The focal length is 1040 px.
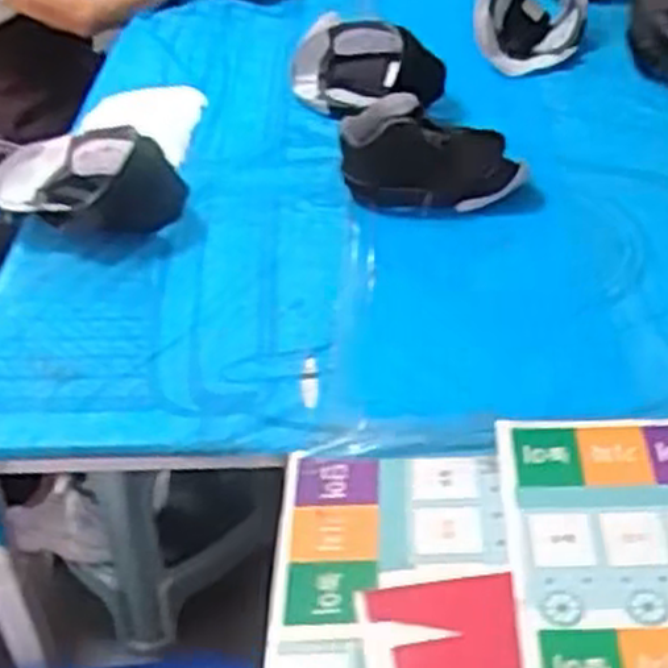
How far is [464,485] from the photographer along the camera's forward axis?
108.3 centimetres

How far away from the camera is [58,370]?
129.2 centimetres

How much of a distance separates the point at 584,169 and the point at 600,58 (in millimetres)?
365

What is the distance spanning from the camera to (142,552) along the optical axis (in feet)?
6.10

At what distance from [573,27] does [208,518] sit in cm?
121.1

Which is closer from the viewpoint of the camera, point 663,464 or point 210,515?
point 663,464

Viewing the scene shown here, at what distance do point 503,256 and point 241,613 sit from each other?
30.71 inches

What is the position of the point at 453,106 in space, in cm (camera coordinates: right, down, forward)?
(20.4, -38.8, 174.0)

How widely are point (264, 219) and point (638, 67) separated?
0.78 meters

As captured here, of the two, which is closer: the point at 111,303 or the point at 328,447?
the point at 328,447

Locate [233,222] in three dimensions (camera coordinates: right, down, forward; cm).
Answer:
(-14.5, -16.4, 153.2)

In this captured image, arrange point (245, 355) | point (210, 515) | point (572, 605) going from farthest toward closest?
point (210, 515)
point (245, 355)
point (572, 605)

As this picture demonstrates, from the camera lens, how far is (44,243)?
58.68 inches

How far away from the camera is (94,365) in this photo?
1.29m

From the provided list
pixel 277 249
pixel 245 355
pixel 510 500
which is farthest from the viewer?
pixel 277 249

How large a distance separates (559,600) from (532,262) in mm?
590

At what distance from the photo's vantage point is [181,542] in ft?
6.67

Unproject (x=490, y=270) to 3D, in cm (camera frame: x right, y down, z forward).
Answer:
(22.1, -8.9, 144.8)

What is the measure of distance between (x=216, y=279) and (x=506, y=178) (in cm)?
45.5

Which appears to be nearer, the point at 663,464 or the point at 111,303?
the point at 663,464

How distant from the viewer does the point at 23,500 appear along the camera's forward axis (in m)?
1.80

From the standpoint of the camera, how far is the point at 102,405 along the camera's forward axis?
1.23 metres

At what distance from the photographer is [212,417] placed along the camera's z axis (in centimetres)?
117.9
